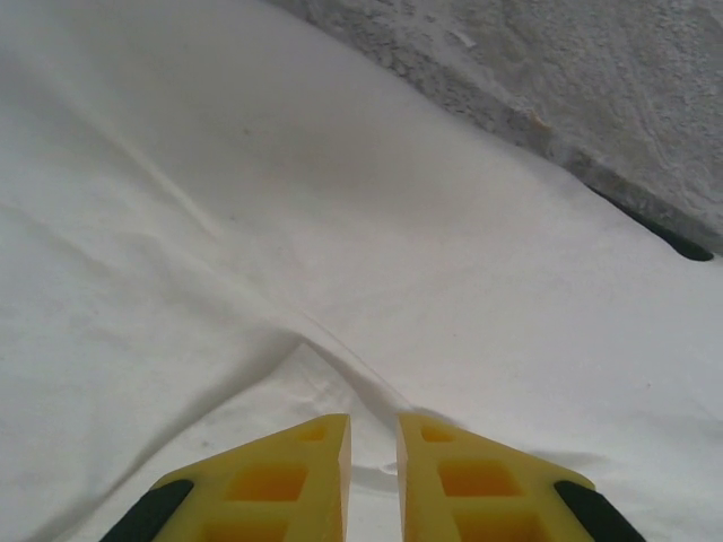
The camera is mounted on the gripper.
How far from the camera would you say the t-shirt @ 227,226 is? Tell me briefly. Estimated at 0.146 m.
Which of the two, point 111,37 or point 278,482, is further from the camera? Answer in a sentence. It would be point 111,37.
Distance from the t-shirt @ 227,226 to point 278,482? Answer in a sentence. That's roughly 0.094 m.
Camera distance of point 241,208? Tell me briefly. 0.145 m from the camera.
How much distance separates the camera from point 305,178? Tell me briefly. Roughly 0.146 m.
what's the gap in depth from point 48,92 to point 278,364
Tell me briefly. Something like 0.038 m.
